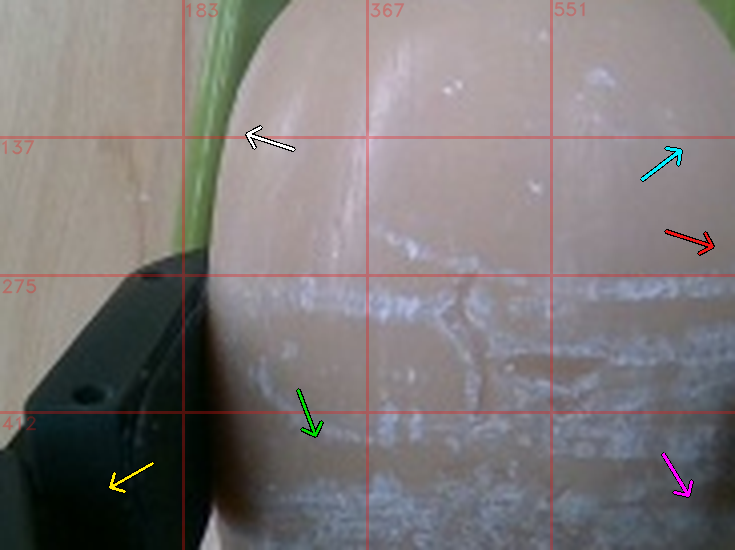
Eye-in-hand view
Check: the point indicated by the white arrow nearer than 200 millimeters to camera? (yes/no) Yes.
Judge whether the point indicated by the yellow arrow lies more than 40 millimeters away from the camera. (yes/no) Yes.
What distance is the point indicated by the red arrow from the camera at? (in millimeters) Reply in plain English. It's roughly 68 millimeters from the lens.
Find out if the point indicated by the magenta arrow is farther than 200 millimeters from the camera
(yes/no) No.
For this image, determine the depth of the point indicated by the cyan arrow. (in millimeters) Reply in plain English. About 68 millimeters from the camera.
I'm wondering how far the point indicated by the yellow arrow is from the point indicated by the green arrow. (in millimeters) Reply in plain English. I get 15 millimeters.
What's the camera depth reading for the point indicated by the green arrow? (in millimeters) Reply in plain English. That's 67 millimeters.
